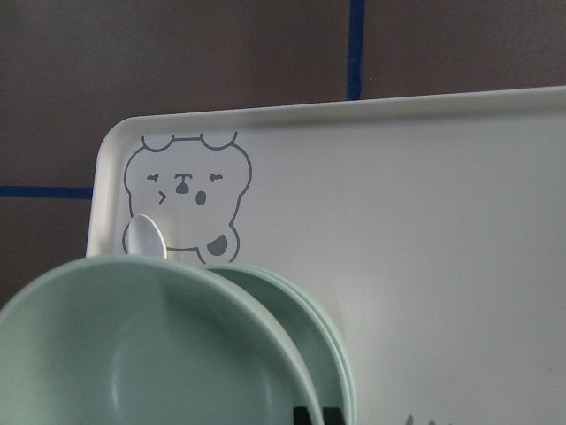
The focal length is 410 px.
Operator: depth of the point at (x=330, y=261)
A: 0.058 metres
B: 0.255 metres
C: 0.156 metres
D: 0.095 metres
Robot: B
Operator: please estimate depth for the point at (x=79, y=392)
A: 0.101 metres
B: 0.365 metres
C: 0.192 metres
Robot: C
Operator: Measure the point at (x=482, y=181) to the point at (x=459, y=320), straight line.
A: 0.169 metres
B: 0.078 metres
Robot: B
